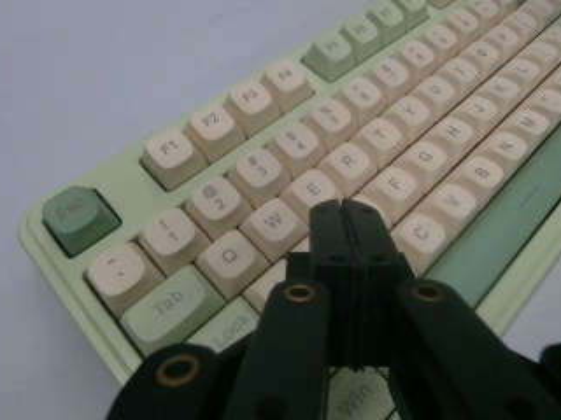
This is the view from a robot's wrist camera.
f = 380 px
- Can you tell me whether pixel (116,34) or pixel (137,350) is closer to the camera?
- pixel (137,350)
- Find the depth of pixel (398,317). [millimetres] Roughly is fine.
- approximately 66 mm
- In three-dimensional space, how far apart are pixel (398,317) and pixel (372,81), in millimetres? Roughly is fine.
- approximately 125 mm
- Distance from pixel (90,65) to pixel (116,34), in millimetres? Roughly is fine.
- approximately 31 mm
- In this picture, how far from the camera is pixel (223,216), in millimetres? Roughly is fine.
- approximately 129 mm
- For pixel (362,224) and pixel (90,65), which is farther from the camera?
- pixel (90,65)
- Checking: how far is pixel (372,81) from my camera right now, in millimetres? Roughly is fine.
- approximately 164 mm
